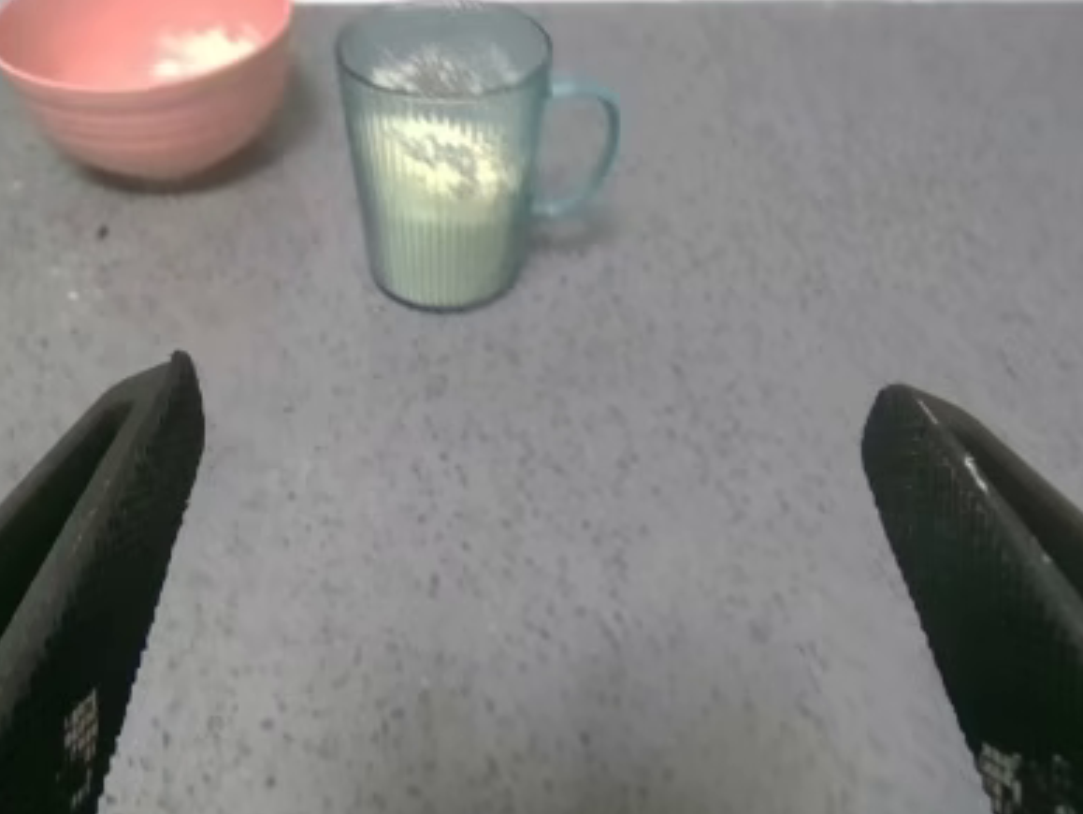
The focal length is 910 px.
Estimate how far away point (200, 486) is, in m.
0.348
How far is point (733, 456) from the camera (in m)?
0.359
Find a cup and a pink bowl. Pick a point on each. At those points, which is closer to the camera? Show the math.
Cup: pixel (447, 147), depth ~ 34.8 cm
Pink bowl: pixel (141, 57), depth ~ 50.7 cm
Compare the depths: 34.8 < 50.7
Closer to the camera: cup
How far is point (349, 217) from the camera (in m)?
0.458
